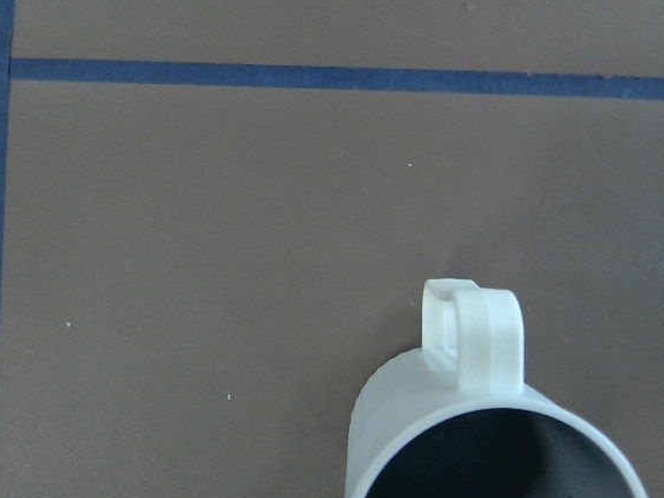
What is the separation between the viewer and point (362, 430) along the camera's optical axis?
20.8 centimetres

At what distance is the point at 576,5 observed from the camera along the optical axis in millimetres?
233

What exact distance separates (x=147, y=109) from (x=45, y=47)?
5.5cm

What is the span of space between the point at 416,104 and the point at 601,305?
0.390ft

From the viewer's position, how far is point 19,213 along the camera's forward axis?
0.247 meters

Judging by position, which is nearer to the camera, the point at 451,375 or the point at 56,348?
the point at 451,375

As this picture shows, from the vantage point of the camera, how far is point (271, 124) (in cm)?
24.0

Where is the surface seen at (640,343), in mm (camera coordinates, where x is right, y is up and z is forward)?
(134, -41, 234)

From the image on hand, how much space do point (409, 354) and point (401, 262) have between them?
4.0 centimetres

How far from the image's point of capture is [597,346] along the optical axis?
235 millimetres

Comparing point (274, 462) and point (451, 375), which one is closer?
point (451, 375)

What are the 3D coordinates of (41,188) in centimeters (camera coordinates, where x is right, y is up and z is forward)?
(-13.0, 2.7, 24.6)

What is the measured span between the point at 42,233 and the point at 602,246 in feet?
0.813

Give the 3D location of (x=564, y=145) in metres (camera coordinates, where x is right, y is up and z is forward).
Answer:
(0.101, 0.045, 0.234)

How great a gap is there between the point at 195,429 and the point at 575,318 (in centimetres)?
17.4

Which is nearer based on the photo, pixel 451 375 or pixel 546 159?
pixel 451 375

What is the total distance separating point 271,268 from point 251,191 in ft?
0.116

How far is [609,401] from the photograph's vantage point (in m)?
0.235

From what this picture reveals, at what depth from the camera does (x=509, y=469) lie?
229mm

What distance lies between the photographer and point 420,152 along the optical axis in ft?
0.779

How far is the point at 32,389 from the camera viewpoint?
0.811ft
